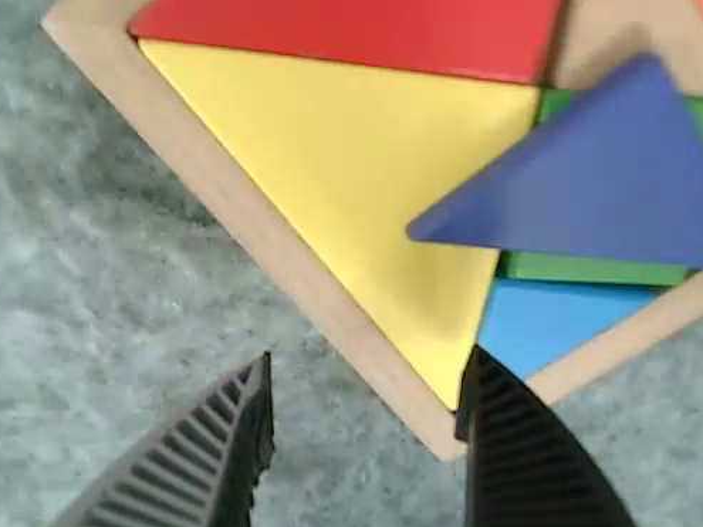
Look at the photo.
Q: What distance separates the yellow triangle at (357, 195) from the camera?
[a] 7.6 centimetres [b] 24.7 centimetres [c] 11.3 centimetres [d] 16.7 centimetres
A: [c] 11.3 centimetres
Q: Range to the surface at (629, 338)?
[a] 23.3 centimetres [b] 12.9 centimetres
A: [b] 12.9 centimetres
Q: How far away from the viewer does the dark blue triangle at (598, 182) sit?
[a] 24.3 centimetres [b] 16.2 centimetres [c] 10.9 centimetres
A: [c] 10.9 centimetres
